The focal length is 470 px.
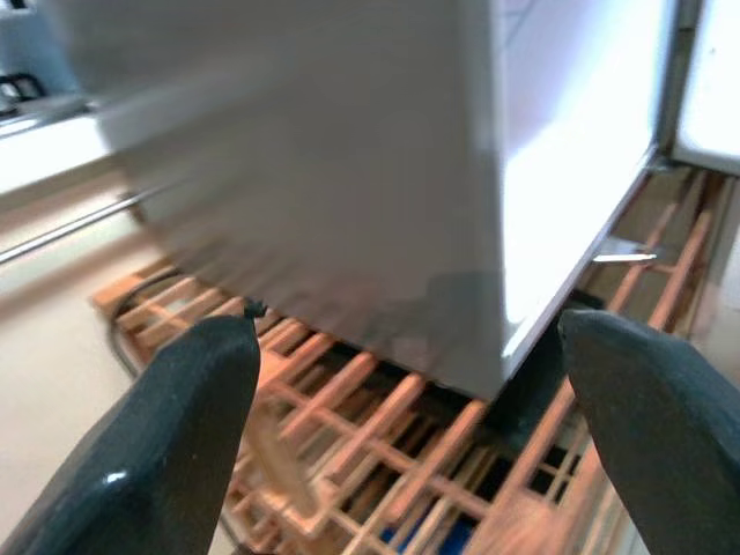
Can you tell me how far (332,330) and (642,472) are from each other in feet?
1.009

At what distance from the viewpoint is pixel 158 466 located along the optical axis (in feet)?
0.192

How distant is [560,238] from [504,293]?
0.124m

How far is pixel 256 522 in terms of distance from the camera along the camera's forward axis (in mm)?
747

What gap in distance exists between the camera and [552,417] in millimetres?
299

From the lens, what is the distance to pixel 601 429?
0.087m

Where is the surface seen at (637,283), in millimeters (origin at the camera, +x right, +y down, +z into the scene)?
(231, 5, 411)

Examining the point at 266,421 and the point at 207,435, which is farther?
the point at 266,421

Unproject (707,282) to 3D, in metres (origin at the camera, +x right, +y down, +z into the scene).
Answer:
(0.473, 0.006, 0.666)

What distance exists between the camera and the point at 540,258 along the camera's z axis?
0.317 meters

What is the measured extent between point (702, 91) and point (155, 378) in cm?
51.2

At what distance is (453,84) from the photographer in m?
0.197

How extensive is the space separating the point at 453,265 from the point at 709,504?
0.201 meters

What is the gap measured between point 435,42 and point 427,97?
0.023 m

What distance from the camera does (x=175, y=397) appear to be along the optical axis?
0.214 feet

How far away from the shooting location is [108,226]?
1.661 feet

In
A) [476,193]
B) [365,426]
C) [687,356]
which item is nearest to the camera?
[687,356]

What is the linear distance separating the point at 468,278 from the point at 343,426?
0.143 m

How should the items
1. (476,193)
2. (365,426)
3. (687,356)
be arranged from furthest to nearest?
(365,426) → (476,193) → (687,356)

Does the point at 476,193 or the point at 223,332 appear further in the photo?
the point at 476,193

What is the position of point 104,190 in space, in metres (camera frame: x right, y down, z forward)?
(-0.281, -0.093, 0.496)

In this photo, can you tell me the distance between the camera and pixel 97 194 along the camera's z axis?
0.493 m

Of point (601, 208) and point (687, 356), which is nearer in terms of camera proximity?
point (687, 356)
